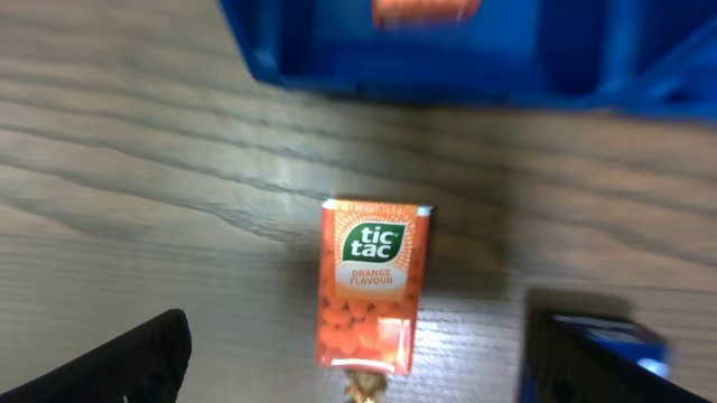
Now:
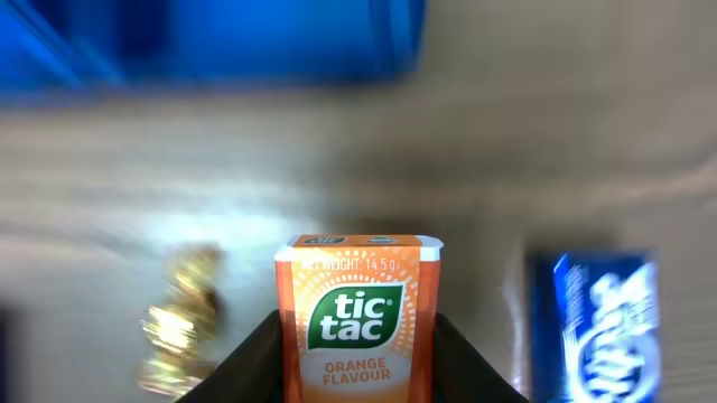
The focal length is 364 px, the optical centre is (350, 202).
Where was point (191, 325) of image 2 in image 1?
out of view
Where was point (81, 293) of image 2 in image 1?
[676, 307]
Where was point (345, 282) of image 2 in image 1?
moved
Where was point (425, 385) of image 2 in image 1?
on the gripper
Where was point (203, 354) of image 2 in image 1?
out of view
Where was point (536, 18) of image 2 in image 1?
out of view
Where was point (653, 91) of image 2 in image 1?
out of view
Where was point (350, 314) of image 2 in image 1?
moved
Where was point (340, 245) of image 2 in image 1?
moved
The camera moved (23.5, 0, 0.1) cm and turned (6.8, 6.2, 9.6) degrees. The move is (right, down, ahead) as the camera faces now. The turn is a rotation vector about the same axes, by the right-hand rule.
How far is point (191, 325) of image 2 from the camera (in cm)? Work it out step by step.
Same point in image 1: out of view, so can't triangulate
Depth ≈ 15.2 cm
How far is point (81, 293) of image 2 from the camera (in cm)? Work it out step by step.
Same point in image 1: (676, 307)
Lens distortion: small
Corrected for the turn = (676, 307) rotated by (-6.8, -6.2, -9.6) degrees = (635, 293)
Parallax in x = 635 - 81 = 554 px
Pixels from centre = 635 - 350 = 285 px
Depth = (focal length * move right - pixels from centre * move ahead) / parallax = (364 * 23.5 - 285 * 0.1) / 554 = (8554 - 28.5) / 554 = 8525.5 / 554 = 15.4 cm
